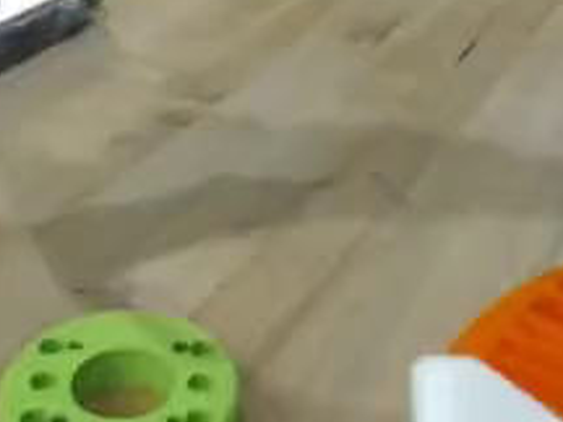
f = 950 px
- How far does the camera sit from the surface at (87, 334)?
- 38.9 cm
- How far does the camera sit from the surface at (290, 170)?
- 54.3 cm
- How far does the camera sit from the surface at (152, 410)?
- 37.7 cm
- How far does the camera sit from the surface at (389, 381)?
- 40.3 cm
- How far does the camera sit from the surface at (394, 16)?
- 74.2 cm
